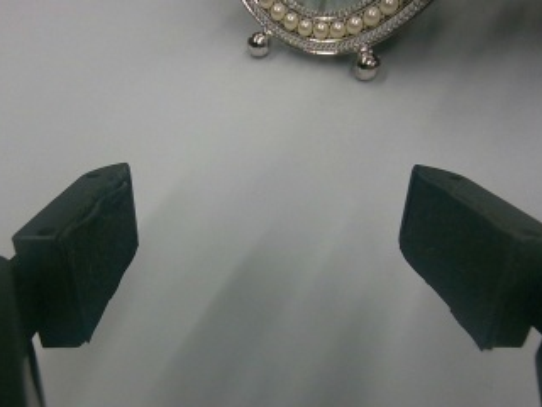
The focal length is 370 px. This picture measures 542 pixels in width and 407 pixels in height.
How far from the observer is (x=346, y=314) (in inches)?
4.76

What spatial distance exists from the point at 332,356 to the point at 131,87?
16.3 cm

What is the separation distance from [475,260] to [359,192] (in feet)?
0.250

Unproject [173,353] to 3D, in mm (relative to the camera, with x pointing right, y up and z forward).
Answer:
(-32, -49, 117)

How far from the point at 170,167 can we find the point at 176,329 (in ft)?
0.234

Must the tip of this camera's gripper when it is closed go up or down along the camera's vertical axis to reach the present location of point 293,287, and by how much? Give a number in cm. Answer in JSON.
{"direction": "down", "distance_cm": 3.3}

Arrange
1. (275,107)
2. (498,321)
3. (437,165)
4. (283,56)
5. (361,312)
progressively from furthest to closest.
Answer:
1. (283,56)
2. (275,107)
3. (437,165)
4. (361,312)
5. (498,321)

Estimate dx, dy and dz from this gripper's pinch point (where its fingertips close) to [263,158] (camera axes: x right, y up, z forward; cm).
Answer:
(-0.1, 1.5, 5.2)

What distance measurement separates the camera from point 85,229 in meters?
0.068

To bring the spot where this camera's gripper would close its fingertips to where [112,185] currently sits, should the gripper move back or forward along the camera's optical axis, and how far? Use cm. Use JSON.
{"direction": "back", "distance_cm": 2.8}

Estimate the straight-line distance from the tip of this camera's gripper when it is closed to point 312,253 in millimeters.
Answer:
39

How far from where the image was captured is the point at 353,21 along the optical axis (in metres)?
0.179

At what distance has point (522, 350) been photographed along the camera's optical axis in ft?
0.360

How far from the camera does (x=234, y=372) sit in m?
0.113

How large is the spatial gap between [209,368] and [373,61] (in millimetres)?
153

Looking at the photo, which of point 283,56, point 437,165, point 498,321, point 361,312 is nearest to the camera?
point 498,321

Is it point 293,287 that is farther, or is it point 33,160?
point 33,160

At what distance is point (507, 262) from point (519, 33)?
7.18 inches

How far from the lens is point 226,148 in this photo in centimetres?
16.4

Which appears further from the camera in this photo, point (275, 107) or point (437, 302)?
point (275, 107)

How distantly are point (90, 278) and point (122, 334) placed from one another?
62 mm

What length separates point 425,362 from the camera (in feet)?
0.368

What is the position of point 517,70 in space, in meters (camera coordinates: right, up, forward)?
(0.115, 0.062, 0.179)

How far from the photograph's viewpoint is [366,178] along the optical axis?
0.150 metres

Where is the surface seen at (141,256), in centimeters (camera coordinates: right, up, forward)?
(-4.9, -2.0, 13.7)

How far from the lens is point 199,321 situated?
0.401 feet
